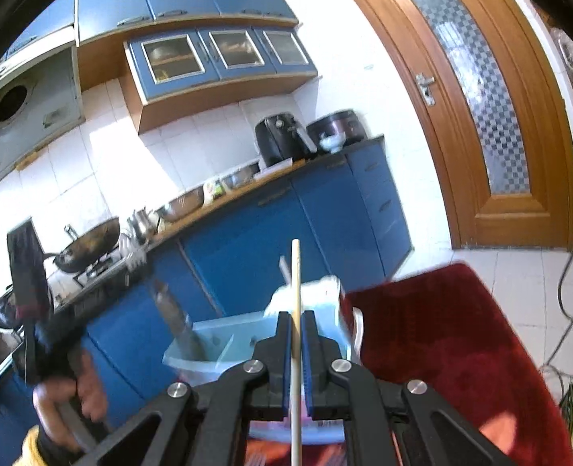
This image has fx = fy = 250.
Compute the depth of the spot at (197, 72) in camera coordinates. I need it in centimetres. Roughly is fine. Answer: 91
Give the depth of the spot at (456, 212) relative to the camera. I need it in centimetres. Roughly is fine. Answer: 120
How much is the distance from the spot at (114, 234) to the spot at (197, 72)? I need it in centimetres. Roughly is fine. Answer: 79
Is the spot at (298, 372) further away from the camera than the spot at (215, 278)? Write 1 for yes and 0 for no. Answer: 0
